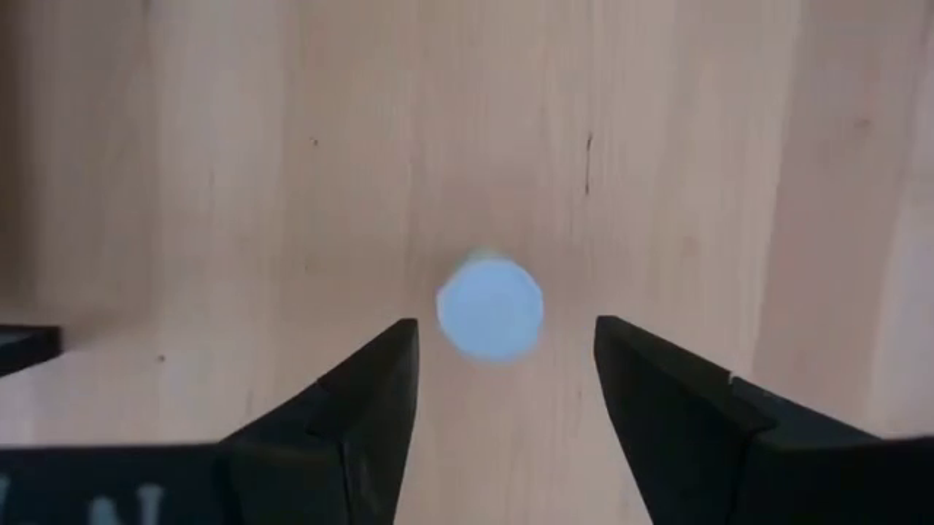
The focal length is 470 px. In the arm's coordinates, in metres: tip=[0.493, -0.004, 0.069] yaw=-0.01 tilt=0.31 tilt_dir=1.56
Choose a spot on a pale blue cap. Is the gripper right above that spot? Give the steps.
Pale blue cap: pixel (491, 306)
Spot straight below the gripper: (509, 328)
Gap right in the picture ≈ -0.005 m
Gap up in the picture ≈ 0.006 m
Picture right, in the arm's axes = (cos(yaw), sin(yaw)) = (cos(-0.01), sin(-0.01)) = (1.000, -0.010)
Picture up, in the arm's axes = (-sin(yaw), cos(yaw)) = (0.010, 1.000)
Move = gap right × picture right + gap up × picture up = -0.005 × (1.000, -0.010) + 0.006 × (0.010, 1.000) = (-0.005, 0.006) m
Goal = tip + move = (0.493, -0.004) + (-0.005, 0.006) = (0.488, 0.002) m
Distance to move = √((-0.005)² + 0.006²) = 0.008 m
Lined up (within 0.02 m)? 0.008 < 0.02, so yes
